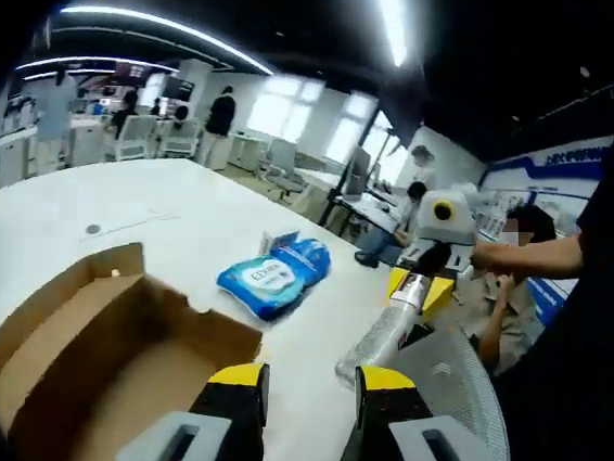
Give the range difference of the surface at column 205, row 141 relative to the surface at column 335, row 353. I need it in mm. 2656 mm
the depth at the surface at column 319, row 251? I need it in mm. 530 mm
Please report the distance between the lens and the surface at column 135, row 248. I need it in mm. 213 mm
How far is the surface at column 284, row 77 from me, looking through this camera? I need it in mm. 4098 mm
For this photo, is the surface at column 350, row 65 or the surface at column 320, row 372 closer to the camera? The surface at column 320, row 372
